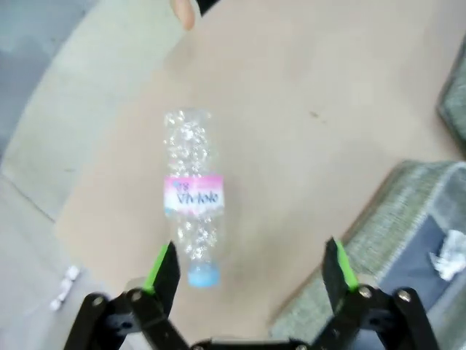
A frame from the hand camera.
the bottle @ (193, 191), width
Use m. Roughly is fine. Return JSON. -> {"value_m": 0.05}
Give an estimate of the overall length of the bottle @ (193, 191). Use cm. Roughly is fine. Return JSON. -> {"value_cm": 18}
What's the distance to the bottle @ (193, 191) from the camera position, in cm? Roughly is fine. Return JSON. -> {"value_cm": 23}
